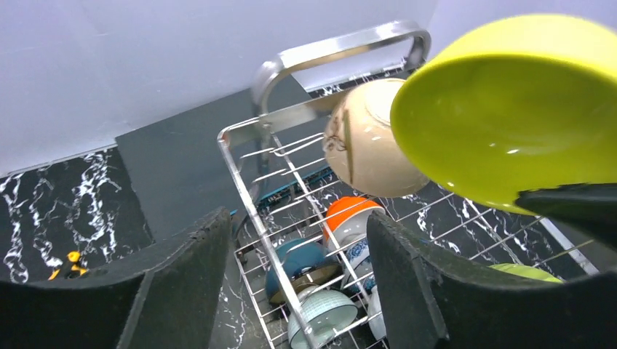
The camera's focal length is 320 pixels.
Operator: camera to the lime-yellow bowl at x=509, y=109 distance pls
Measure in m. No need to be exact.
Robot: approx. 0.18 m
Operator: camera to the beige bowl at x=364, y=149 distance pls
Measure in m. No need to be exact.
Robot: approx. 0.26 m
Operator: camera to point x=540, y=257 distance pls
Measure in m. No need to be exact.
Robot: approx. 0.63 m
